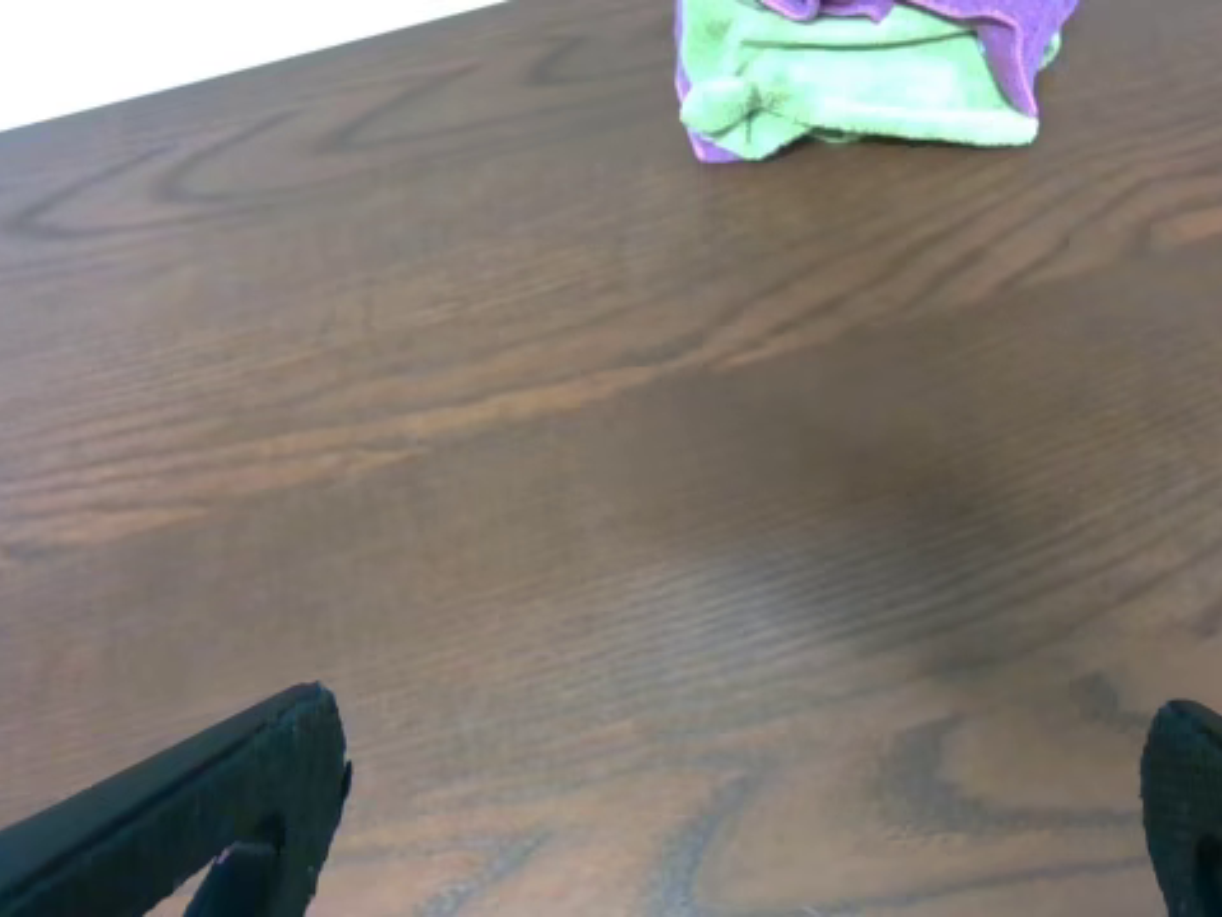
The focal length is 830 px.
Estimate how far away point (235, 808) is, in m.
0.077
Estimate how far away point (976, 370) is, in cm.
37.9
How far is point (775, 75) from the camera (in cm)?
40.7
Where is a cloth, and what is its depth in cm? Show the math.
Position in the image: (826, 77)
Edge pixels: (678, 80), (991, 80)
Apparent span = 991 − 678 = 313 px
True span ≈ 16.3 cm
Distance from the camera = focal length × true span ÷ apparent span = 830 × 16.3 ÷ 313 = 43.2 cm
